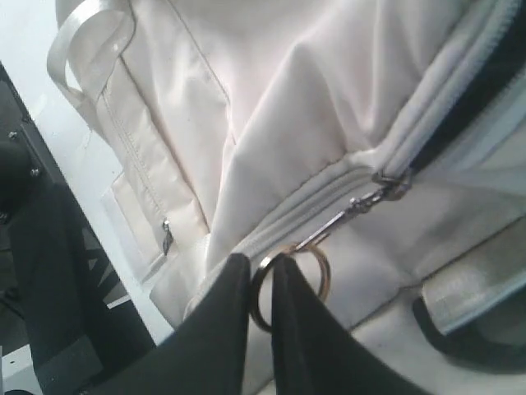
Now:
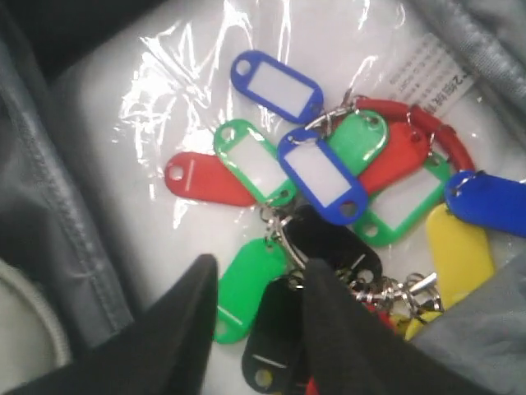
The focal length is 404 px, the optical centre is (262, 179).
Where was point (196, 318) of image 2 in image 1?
on the gripper
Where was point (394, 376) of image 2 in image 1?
on the gripper
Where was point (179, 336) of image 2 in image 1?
on the gripper
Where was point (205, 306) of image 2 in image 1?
on the gripper
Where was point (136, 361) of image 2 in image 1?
on the gripper
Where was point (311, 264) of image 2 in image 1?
on the gripper
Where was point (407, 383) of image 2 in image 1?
on the gripper
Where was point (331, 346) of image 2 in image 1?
on the gripper
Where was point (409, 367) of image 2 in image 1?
on the gripper
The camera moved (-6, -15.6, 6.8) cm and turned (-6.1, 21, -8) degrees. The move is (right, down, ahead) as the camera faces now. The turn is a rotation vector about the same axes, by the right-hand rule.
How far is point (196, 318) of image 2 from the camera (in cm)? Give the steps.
In image 1: it moves with the camera, so can't triangulate
Estimated depth: about 8.4 cm
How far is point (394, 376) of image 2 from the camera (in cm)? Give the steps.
In image 1: it moves with the camera, so can't triangulate
Estimated depth: about 6.5 cm
